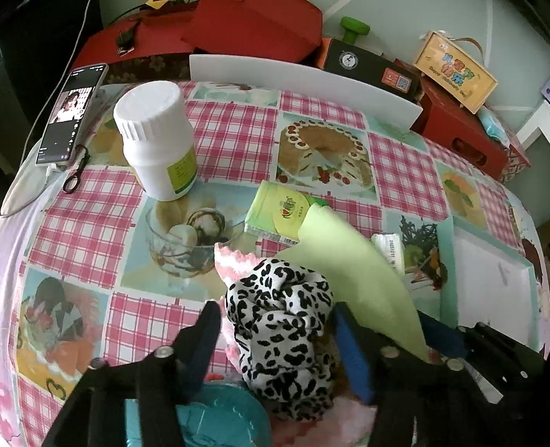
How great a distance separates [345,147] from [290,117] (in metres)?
0.08

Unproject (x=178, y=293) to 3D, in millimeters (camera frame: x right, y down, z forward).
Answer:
(-77, 55, 171)

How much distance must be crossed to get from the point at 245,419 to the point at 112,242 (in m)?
0.18

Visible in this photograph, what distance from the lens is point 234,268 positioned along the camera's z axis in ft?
0.52

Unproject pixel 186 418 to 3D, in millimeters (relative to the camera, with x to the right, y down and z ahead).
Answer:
(-37, 78, 67)

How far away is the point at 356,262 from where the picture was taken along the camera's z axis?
0.467 feet

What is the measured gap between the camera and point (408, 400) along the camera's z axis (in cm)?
4.6

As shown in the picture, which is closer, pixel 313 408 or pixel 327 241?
pixel 313 408

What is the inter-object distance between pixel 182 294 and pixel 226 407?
0.11 metres

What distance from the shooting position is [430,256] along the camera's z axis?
227 mm

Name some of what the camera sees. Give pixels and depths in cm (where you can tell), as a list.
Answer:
- white tray (491, 282)
- white bottle (156, 136): 13.7 cm
- teal case (206, 440): 6.3 cm
- white board (302, 86): 33.7 cm
- pink knitted cloth (314, 428): 9.9 cm
- phone (71, 113)

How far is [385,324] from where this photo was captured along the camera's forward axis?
0.370 ft

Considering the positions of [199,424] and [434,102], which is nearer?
[199,424]

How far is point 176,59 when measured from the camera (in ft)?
1.30

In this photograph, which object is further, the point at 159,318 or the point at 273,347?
the point at 159,318

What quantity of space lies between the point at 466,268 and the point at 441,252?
0.191ft

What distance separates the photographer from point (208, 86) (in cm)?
29.3

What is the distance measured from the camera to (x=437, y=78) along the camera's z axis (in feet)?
1.33
